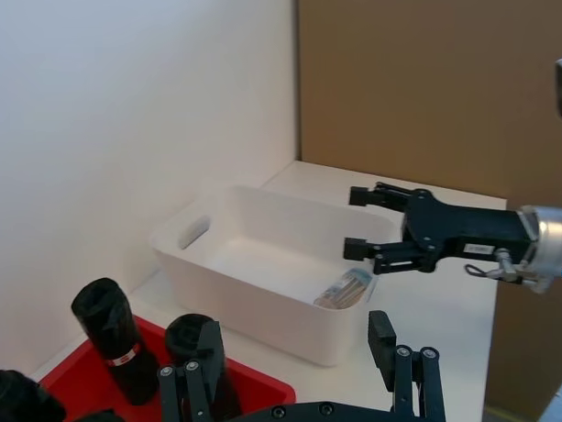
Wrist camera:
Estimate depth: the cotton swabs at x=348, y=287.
Depth: 17.9 in.
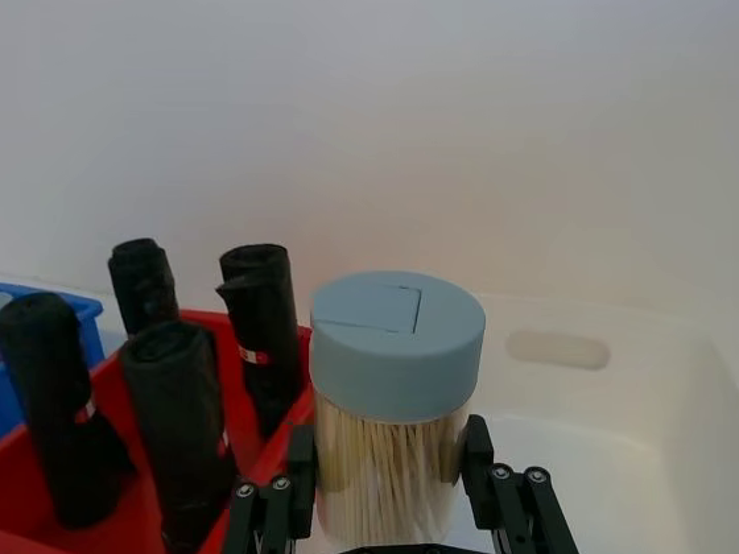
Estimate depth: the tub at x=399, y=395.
Depth: 4.7 in.
